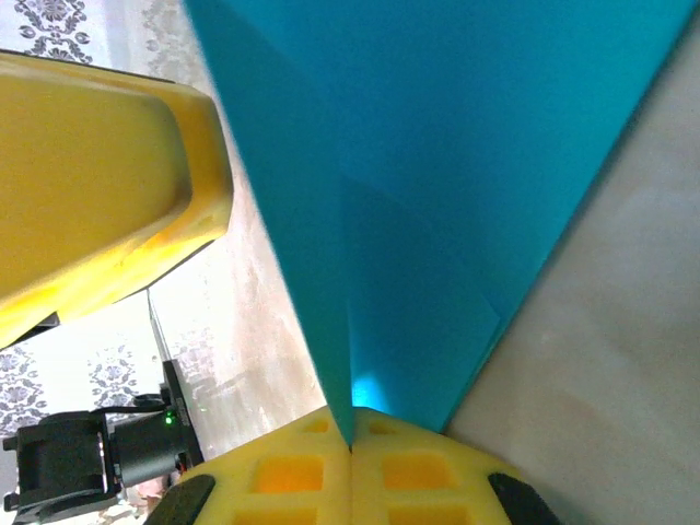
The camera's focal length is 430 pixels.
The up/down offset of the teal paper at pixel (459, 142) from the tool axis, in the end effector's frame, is 2.4 in up.
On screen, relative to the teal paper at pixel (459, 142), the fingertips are lower.
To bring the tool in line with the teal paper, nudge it right.
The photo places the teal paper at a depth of 2.5 in.
